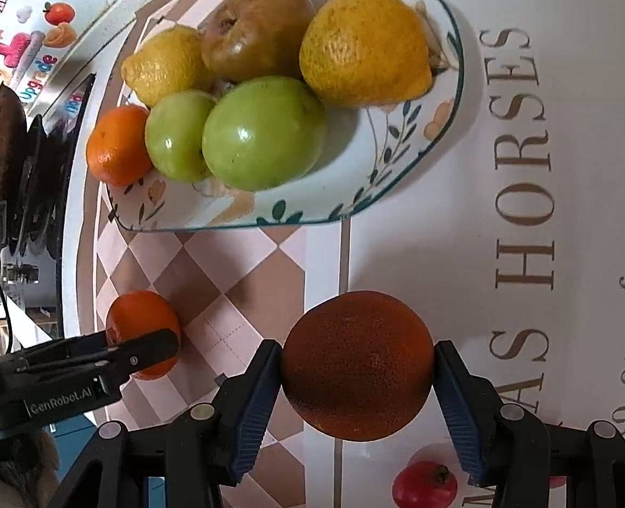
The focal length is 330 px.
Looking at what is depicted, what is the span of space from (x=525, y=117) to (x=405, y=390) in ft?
0.449

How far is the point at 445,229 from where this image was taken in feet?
0.477

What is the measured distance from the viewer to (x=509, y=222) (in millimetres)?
131

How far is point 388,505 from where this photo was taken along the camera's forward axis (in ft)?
0.489

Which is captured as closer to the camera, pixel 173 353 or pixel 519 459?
pixel 519 459

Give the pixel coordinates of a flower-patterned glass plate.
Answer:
[304, 219]

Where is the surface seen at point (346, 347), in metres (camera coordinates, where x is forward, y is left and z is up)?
(0.091, -0.009, -0.026)

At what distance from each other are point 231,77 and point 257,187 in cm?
6.4

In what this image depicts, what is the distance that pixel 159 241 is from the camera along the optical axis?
0.801 feet

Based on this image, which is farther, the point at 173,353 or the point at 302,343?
the point at 173,353

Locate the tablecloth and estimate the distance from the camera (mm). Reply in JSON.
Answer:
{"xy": [599, 165], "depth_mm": 108}

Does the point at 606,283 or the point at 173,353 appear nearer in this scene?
the point at 606,283

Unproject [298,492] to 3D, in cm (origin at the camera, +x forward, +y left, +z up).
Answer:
(17.8, 1.4, -15.6)

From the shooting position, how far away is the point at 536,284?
4.87 inches

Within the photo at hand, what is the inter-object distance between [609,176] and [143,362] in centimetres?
26.2

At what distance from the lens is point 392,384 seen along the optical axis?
0.086m

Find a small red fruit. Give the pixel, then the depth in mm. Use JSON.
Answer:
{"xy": [423, 485], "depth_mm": 121}

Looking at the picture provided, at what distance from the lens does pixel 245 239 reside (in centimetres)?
20.1

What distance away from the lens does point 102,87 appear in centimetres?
35.3

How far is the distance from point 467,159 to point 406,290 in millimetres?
70

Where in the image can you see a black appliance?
(9, 155)

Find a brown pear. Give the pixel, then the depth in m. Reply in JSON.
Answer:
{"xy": [256, 29], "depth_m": 0.130}
